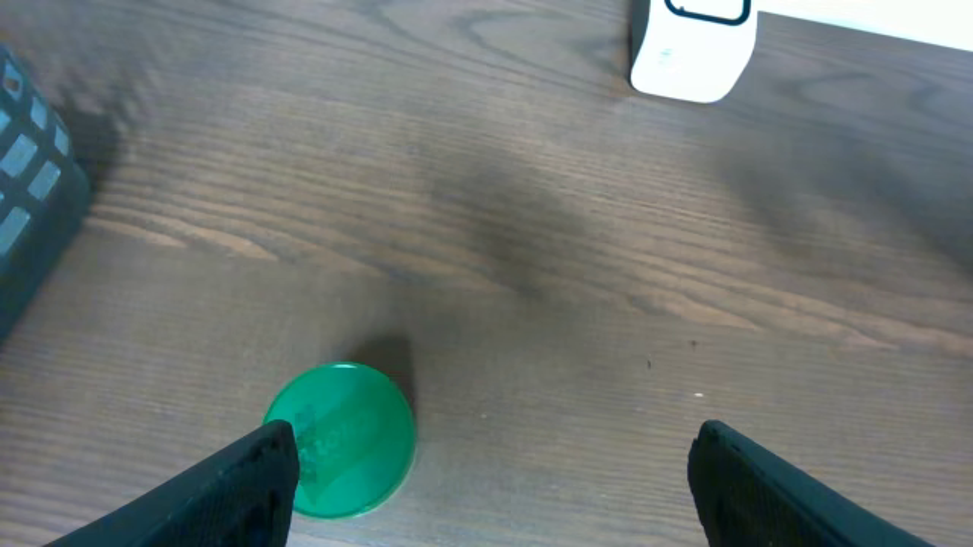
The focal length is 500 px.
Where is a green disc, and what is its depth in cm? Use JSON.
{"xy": [342, 404], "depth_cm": 21.3}
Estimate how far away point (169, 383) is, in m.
0.285
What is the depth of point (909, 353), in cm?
36.1
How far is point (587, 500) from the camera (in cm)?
29.1
